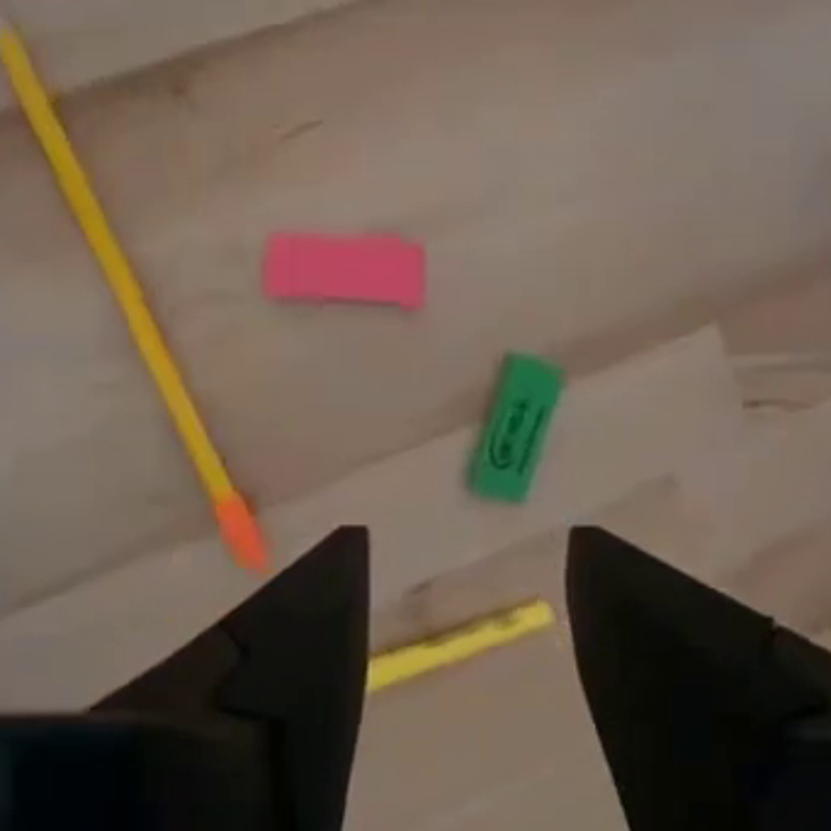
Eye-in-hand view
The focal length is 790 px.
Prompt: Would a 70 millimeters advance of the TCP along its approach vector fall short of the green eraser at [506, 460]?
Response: Yes.

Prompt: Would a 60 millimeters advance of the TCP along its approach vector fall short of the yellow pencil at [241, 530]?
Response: Yes.

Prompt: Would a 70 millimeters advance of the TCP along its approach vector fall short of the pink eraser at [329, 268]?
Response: Yes.

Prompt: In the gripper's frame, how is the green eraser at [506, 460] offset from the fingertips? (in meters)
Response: Right: 0.024 meters; down: 0.047 meters; forward: 0.154 meters.

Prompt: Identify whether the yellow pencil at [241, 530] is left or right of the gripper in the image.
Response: Left.

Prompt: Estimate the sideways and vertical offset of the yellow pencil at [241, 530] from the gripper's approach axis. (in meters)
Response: Left: 0.062 meters; down: 0.059 meters.

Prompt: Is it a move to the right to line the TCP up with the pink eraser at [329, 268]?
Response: No.

